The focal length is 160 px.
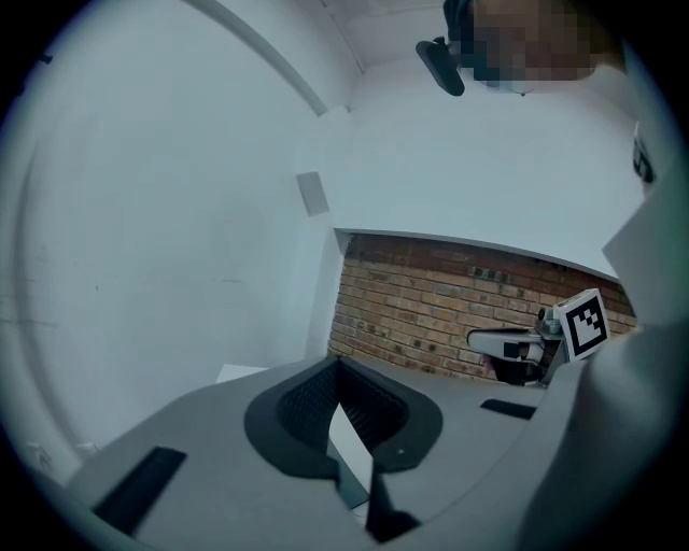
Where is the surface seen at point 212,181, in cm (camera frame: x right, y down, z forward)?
(-46.2, -33.2, 43.8)

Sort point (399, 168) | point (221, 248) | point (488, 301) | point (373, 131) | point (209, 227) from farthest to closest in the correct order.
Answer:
point (373, 131)
point (399, 168)
point (488, 301)
point (221, 248)
point (209, 227)

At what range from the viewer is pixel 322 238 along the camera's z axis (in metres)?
0.84

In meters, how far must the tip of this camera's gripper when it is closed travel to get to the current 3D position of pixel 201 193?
0.67

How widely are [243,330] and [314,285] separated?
407 mm

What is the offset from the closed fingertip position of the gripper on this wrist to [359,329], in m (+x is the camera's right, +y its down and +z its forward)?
(0.086, 0.269, 0.797)

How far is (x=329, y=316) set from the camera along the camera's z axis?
98.6 centimetres

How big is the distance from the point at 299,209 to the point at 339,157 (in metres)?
0.39

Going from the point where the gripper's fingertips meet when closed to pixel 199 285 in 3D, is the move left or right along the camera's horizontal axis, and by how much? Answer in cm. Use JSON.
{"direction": "left", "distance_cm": 52.0}

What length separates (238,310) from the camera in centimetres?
61.7

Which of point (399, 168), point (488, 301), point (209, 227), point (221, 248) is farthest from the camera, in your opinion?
point (399, 168)

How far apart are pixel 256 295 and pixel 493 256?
114.3 cm

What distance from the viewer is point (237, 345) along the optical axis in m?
0.62

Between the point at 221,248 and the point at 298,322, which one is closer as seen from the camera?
the point at 221,248

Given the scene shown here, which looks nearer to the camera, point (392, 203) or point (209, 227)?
point (209, 227)

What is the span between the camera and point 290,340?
33.92 inches

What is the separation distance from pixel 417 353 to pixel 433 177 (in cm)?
87.5

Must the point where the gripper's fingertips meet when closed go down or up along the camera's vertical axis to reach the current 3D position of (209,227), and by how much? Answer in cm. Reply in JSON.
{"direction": "up", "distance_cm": 22.0}

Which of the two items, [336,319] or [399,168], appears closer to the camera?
[399,168]

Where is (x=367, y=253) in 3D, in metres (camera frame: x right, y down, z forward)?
(0.146, -0.123, 0.937)

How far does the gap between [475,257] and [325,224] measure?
78.6cm

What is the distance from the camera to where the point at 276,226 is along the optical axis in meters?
0.72

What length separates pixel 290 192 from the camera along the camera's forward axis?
2.461 ft

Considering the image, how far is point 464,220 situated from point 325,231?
663 mm

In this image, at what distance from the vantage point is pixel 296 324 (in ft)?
2.81

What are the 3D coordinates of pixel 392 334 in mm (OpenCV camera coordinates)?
(265, 320, 816)

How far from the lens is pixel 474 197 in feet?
1.80
